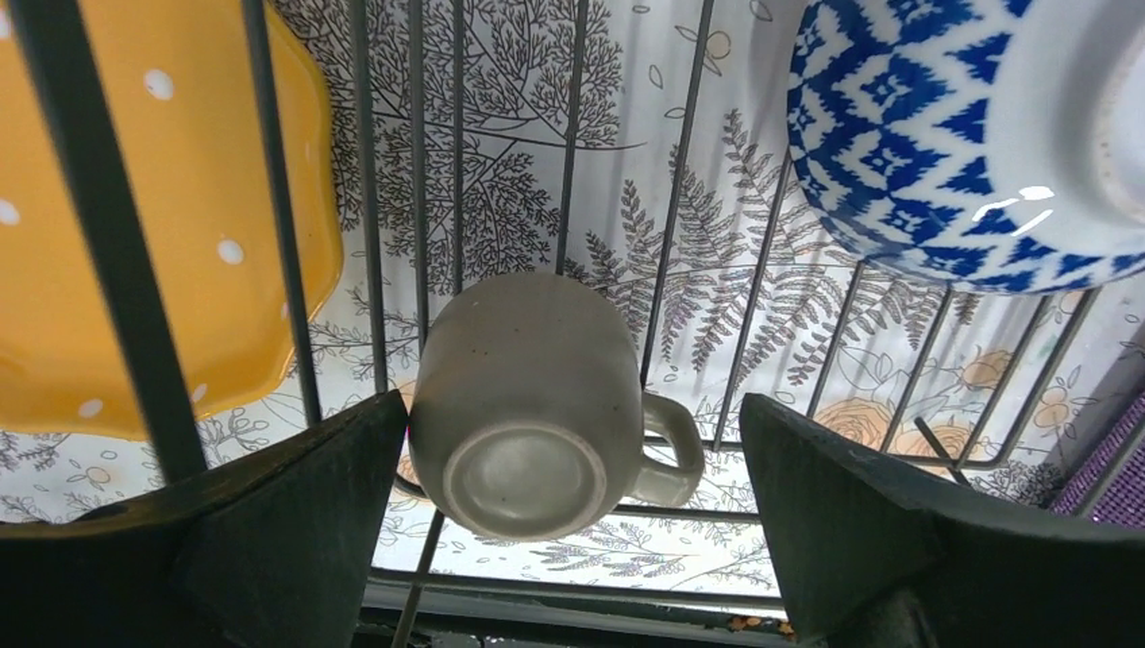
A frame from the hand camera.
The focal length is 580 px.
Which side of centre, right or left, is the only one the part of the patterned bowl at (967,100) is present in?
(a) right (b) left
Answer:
(a) right
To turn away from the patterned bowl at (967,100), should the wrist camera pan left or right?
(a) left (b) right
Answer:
(a) left
